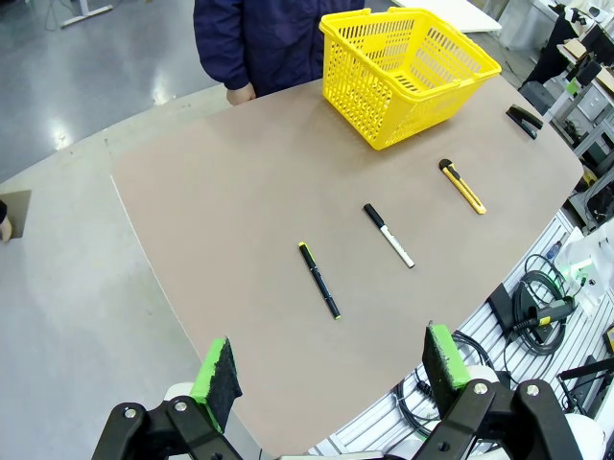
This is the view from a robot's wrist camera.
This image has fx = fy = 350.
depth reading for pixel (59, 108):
1666 mm
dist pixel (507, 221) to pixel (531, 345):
319 mm
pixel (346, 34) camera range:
622 mm
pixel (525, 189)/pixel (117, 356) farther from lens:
Pixel (117, 356)
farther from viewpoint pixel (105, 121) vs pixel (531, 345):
Pixel (105, 121)
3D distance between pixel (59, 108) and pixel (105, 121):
406 mm
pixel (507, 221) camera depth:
673 mm
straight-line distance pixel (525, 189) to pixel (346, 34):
556 mm
